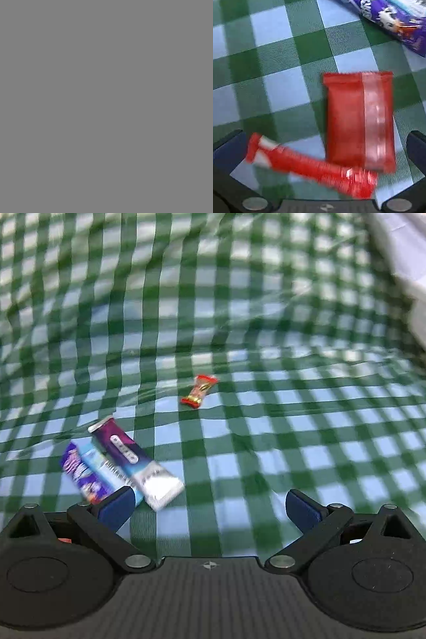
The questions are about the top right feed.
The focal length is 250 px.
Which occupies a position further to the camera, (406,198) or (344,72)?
(344,72)

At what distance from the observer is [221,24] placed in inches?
8.02

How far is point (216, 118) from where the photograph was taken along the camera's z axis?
0.196 meters

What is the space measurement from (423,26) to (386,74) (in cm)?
5.3

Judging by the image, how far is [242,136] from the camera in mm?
130

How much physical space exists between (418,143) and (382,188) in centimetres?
8.0

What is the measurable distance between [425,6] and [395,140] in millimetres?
125

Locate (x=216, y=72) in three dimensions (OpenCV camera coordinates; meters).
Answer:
(-0.090, -0.028, 0.200)

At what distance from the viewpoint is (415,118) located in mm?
190

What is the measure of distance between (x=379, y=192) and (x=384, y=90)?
8.1cm

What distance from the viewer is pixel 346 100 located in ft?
0.606

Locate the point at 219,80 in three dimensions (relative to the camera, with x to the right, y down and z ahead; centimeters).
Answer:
(-8.7, -2.1, 19.9)

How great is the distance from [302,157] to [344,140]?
0.035 metres

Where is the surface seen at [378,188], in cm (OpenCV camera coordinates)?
(4.6, 6.6, 18.4)

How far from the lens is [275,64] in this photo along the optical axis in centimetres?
19.9

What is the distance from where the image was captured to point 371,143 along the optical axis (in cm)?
18.1

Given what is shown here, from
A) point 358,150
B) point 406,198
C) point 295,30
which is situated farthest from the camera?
point 295,30

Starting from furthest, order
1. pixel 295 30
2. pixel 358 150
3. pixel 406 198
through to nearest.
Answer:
pixel 295 30
pixel 358 150
pixel 406 198

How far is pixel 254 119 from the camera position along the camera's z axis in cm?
19.4

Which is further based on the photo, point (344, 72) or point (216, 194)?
point (344, 72)

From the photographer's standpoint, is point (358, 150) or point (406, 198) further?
point (358, 150)

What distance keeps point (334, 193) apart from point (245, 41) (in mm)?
147

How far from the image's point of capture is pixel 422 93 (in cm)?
19.3
